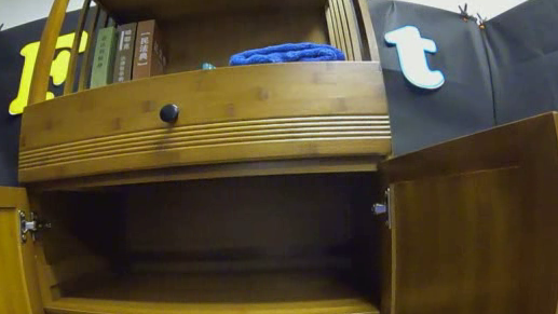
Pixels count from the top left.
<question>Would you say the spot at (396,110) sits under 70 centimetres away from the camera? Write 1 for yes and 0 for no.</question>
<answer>0</answer>
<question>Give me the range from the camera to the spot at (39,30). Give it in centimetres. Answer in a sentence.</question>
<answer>Relative to the camera, the spot at (39,30) sits at a depth of 94.8 centimetres.</answer>
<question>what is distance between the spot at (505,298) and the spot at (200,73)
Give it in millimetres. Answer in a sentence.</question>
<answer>The direct distance between the spot at (505,298) and the spot at (200,73) works out to 450 millimetres.</answer>
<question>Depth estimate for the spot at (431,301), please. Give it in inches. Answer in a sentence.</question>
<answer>Seen from the camera, the spot at (431,301) lies at a depth of 11.2 inches.</answer>
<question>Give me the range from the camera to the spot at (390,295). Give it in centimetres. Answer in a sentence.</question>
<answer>Looking through the camera, the spot at (390,295) is about 37.7 centimetres away.</answer>
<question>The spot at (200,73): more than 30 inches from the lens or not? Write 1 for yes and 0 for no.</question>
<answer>0</answer>
